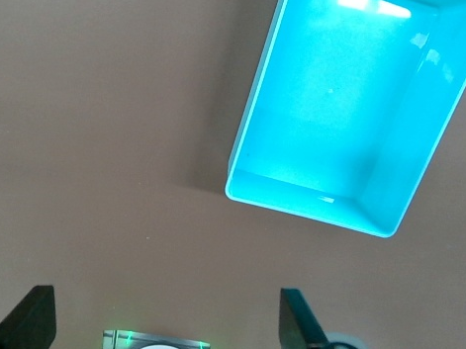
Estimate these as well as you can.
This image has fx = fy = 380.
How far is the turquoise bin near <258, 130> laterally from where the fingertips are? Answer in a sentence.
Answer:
The TCP must translate sideways to align with the turquoise bin near <258, 130>, by 0.108 meters to the right.
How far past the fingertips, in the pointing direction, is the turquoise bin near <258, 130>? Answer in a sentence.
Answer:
Counting only the direction the gripper points, the turquoise bin near <258, 130> is ahead of the jaw tips by 0.419 meters.
